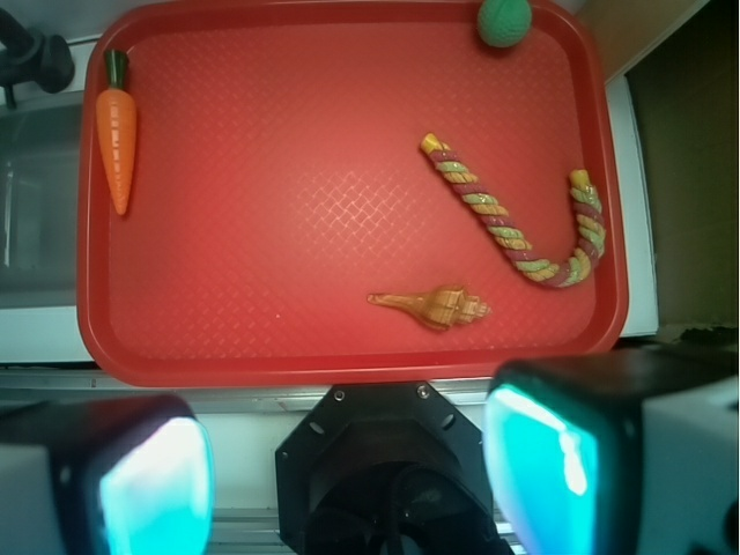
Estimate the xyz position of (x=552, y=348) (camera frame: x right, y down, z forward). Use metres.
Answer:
(0.155, 0.051, 0.289)

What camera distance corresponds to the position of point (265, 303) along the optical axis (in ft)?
0.933

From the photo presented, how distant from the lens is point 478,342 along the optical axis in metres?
0.289

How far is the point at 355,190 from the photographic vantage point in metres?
0.292

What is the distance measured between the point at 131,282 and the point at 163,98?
0.146m

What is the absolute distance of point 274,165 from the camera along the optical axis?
0.290 metres

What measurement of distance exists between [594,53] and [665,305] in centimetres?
21.7

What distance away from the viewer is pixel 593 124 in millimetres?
293

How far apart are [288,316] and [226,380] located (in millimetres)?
64

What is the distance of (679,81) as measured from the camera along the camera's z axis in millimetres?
266

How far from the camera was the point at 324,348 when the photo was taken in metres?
0.285

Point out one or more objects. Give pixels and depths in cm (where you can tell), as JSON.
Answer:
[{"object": "tray", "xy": [347, 359], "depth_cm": 28.3}, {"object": "shell", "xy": [444, 306], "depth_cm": 26.4}, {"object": "rope", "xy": [510, 236]}]

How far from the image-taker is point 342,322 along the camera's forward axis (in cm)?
28.6

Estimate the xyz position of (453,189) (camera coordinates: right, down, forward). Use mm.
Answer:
(78, -72, 290)

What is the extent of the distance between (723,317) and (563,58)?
239 millimetres
